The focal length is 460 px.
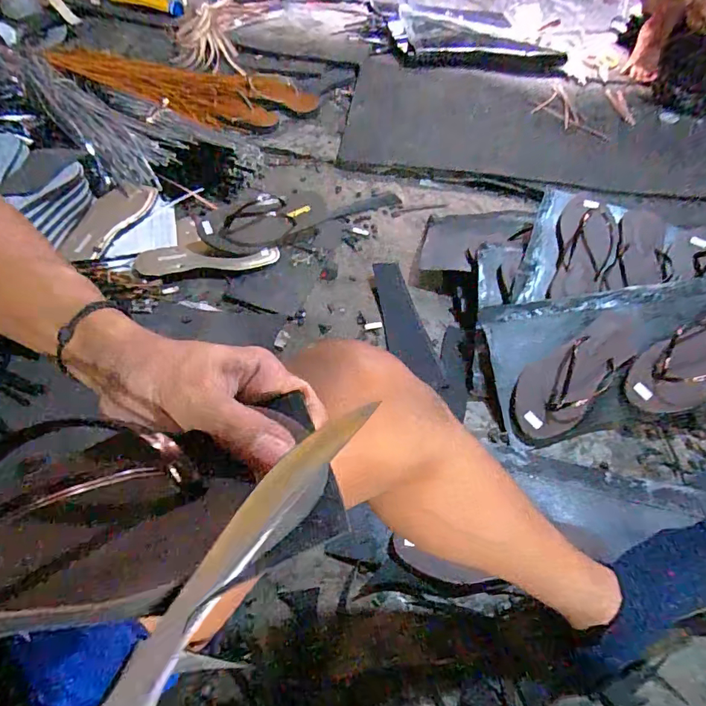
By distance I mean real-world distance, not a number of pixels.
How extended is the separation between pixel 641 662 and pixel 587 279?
0.496 m

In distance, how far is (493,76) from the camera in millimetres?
1298

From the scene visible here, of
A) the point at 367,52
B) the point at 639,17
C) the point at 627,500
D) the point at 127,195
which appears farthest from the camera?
the point at 639,17

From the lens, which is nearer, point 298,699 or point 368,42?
point 298,699

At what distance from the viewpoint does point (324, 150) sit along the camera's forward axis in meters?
1.054

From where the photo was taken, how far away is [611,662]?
465 mm

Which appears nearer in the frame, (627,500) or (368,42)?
(627,500)

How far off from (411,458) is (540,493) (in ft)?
1.163

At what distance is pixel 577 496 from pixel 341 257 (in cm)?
54.7

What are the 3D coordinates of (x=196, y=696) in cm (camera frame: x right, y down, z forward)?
(-15.5, 34.0, 45.2)

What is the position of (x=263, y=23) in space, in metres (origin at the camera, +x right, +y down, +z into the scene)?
(-0.263, -0.974, 1.351)

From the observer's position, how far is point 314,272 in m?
0.836

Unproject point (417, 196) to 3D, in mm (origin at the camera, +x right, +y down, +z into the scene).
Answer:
(137, -332, 967)

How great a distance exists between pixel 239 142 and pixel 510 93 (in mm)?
755

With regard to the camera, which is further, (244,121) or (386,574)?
(244,121)

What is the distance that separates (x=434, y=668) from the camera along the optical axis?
0.467m

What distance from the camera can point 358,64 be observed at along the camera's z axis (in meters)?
1.185

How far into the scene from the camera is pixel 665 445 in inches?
25.28

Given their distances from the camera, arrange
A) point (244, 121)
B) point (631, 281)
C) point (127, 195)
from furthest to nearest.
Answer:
point (244, 121)
point (127, 195)
point (631, 281)

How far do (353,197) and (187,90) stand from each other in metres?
0.497

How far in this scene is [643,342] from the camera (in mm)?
654

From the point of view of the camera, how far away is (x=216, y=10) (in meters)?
1.291

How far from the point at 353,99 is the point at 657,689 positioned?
128.1 cm
